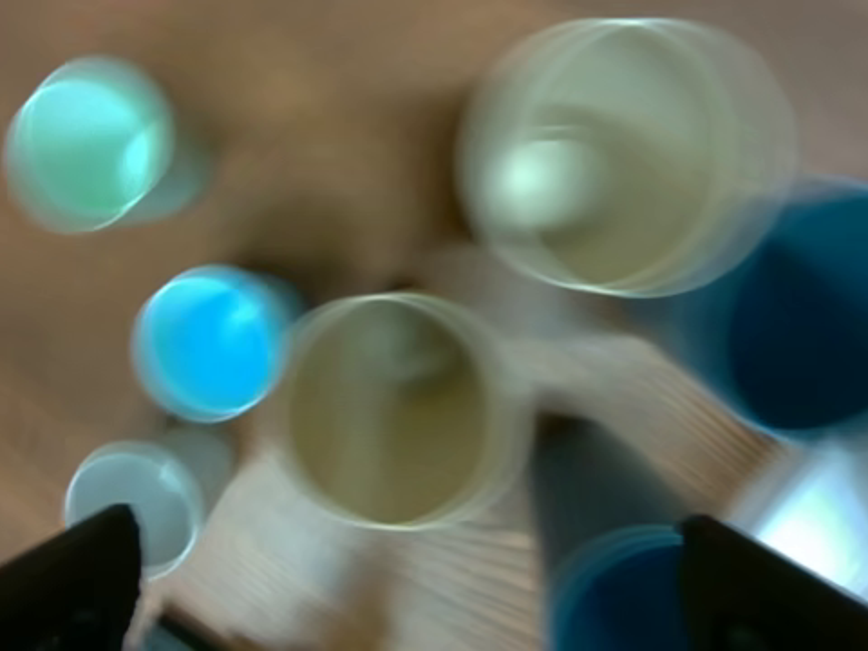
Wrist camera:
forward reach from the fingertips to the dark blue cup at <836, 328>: 14.2 cm
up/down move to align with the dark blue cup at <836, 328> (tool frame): Down 3.2 cm
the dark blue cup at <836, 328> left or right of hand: Right
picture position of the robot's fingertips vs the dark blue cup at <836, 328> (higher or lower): Lower
